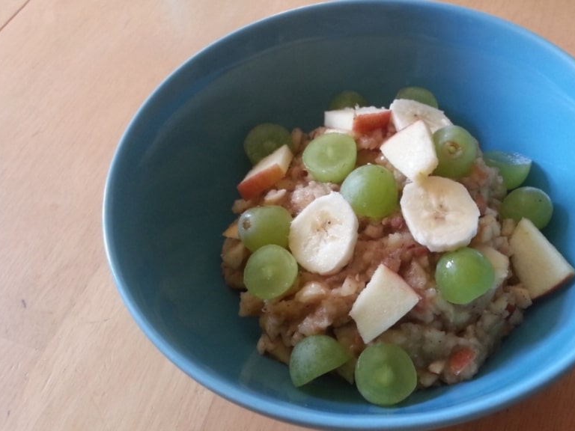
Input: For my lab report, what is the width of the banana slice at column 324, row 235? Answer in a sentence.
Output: The real-world width of the banana slice at column 324, row 235 is close to 1.1 in.
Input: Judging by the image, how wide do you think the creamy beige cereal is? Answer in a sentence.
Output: The creamy beige cereal is roughly 4.1 in across.
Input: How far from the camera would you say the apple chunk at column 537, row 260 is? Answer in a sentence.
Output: The apple chunk at column 537, row 260 appears at a camera distance of 12.7 in.
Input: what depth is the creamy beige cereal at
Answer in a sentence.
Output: The creamy beige cereal is at a depth of 12.6 in.
